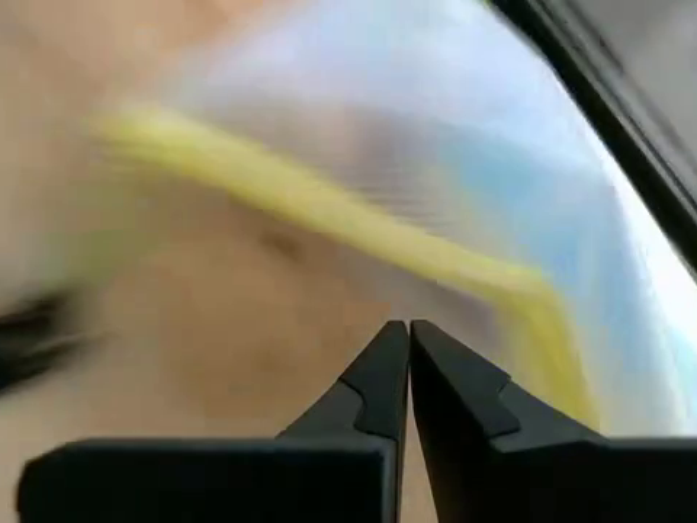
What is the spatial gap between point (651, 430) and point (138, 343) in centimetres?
22.6

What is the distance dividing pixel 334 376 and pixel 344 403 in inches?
5.18

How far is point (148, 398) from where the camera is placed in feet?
0.555

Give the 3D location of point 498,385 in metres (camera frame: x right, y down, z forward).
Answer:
(0.023, 0.019, 0.071)

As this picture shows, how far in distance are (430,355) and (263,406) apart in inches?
4.57

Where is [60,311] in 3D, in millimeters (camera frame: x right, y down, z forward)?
(-100, 17, 166)

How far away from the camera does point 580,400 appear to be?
0.672 feet

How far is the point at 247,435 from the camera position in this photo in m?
0.178

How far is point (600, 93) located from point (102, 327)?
0.299 m

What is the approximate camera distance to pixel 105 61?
19.1 centimetres

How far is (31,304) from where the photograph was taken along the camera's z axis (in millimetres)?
164

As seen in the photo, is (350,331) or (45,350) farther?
(350,331)

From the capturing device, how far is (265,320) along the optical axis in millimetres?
190

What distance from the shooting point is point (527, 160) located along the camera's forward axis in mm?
218

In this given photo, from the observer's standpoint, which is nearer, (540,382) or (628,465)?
(628,465)

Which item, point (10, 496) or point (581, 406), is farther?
point (581, 406)

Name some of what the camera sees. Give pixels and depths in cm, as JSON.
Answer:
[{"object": "pouch", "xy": [514, 218], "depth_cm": 21.4}]

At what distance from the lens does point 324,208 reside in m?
0.181
